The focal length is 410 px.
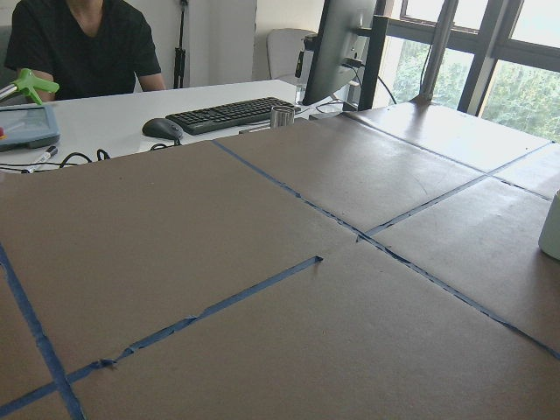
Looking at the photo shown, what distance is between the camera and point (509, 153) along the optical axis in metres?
0.940

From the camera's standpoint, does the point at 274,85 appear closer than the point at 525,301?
No

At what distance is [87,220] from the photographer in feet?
1.758

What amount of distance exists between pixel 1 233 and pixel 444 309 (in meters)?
0.532

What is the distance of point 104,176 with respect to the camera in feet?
2.117

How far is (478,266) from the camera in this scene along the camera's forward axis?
535mm

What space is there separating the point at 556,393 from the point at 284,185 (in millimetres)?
453

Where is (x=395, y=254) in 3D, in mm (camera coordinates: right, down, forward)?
(153, 55, 540)

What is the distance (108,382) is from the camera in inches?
13.25

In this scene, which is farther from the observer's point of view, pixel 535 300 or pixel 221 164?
pixel 221 164

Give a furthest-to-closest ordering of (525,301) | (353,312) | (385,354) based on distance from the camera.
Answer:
(525,301), (353,312), (385,354)

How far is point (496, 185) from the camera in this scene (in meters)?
0.775

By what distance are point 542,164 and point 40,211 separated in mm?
973

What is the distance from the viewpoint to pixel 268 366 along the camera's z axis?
1.203ft

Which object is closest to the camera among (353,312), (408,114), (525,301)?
(353,312)

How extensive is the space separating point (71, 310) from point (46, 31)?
117.7cm

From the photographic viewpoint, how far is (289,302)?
0.441 m

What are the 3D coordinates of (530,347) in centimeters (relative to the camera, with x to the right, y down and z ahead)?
(25.8, 13.9, 41.7)

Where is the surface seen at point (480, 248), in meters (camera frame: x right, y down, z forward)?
(0.281, 0.051, 0.571)

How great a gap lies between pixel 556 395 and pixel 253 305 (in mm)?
295

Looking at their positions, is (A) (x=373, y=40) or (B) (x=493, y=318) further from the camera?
(A) (x=373, y=40)

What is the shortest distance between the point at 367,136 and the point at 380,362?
65.2 cm

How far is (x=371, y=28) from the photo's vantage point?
3.565 feet
